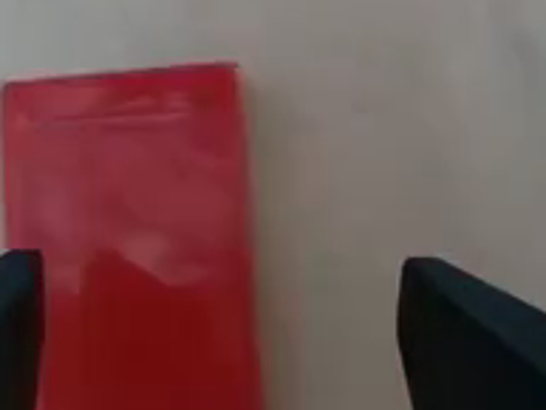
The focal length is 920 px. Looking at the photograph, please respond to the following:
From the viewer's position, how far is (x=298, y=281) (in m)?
0.14

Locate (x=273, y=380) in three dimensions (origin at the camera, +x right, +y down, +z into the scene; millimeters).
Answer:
(-1, 25, 137)

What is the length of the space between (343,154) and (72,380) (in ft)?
0.17

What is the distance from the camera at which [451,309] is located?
0.09 metres

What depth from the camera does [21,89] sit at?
0.12m

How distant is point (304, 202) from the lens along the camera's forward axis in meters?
0.14

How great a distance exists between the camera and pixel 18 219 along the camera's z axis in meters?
0.12

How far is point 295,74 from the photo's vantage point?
0.14 metres

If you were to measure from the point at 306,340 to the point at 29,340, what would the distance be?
5.2cm

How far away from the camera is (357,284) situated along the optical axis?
0.447ft

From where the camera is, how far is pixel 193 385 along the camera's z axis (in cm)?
12.2

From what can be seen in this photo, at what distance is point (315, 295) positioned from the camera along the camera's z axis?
13.7cm

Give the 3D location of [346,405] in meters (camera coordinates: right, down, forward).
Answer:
(0.010, 0.028, 0.136)

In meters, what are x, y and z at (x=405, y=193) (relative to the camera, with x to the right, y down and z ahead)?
(0.018, -0.002, 0.136)
